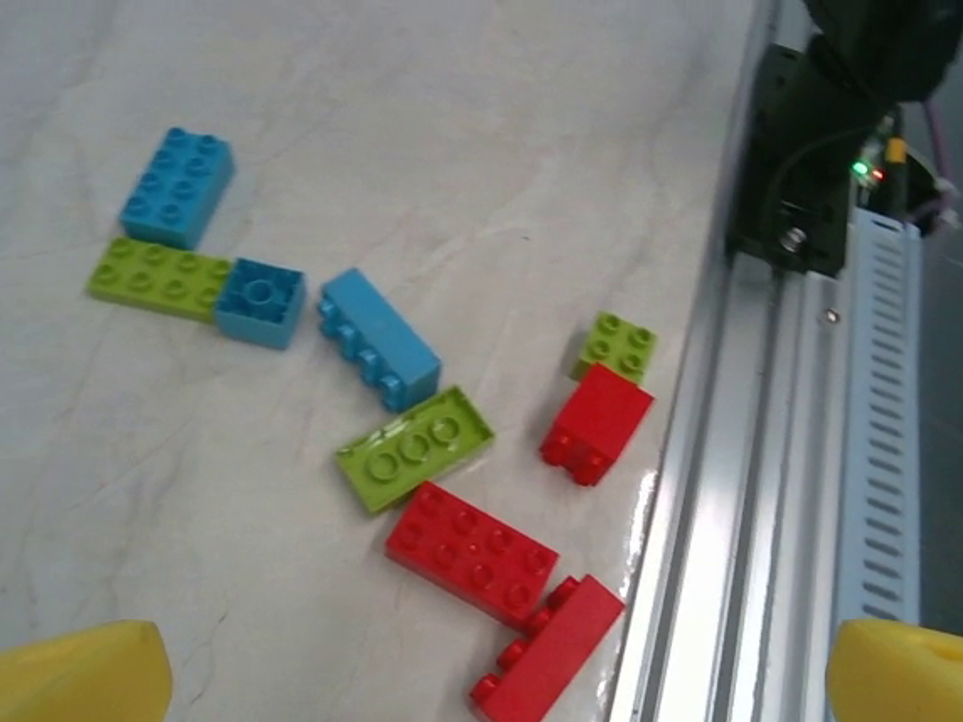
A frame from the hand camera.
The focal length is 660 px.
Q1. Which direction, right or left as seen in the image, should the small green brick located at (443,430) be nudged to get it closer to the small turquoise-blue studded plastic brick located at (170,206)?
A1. left

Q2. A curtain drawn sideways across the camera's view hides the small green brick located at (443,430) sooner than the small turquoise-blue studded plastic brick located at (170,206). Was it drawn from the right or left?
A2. right

